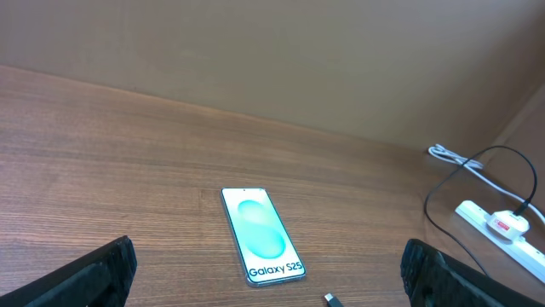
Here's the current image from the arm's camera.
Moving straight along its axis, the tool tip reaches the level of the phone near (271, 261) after 0.152 m.
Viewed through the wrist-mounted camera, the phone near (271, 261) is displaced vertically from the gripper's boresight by 0.169 m down.
